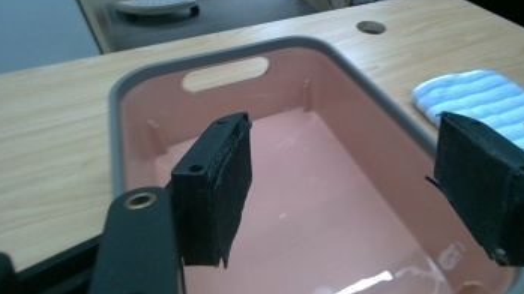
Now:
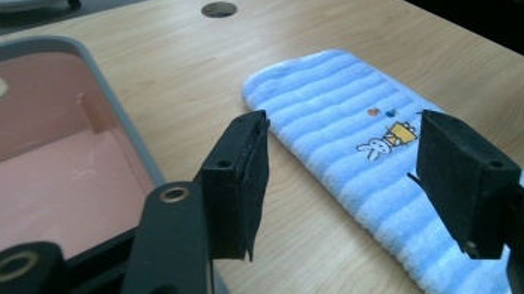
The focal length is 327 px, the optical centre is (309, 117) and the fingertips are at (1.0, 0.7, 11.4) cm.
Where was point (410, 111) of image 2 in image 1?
out of view
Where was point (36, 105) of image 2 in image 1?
[279, 84]
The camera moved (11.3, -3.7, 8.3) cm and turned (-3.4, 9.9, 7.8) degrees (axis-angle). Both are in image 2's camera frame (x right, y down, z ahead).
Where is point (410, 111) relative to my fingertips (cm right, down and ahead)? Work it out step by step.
Same point in image 1: out of view, so can't triangulate
Depth ≈ 30.1 cm
Right of the camera = (x - centre x) * depth / focal length = (410 - 309) * 30.1 / 327 = 9.3 cm
Down from the camera = (y - centre y) * depth / focal length = (111 - 117) * 30.1 / 327 = -0.6 cm
Offset = (right, down, depth) - fingertips = (9.3, -0.6, 30.1) - (1.0, 0.7, 11.4) = (8.3, -1.3, 18.7) cm
If I closed now, would that point be between the fingertips? no
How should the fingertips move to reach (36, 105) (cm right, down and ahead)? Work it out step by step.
Same point in image 1: (279, 84)
Lens distortion: small
Without the rotation = (279, 84) rotated by (3.4, -9.9, -7.8) degrees = (214, 71)
Shift in x = 214 - 36 = 178 px
Pixels from centre = 214 - 309 = -95 px
Depth = (focal length * move right - pixels from centre * move ahead) / shift = (327 * 11.3 - (-95) * 8.3) / 178 = (3695.1 - (-788.5)) / 178 = 4483.6 / 178 = 25.2 cm
Right of the camera ≈ -21.3 cm
Down from the camera ≈ -0.9 cm
Offset = (right, down, depth) - fingertips = (-21.3, -0.9, 25.2) - (1.0, 0.7, 11.4) = (-22.3, -1.6, 13.8) cm
If I closed now, would that point be between the fingertips? no
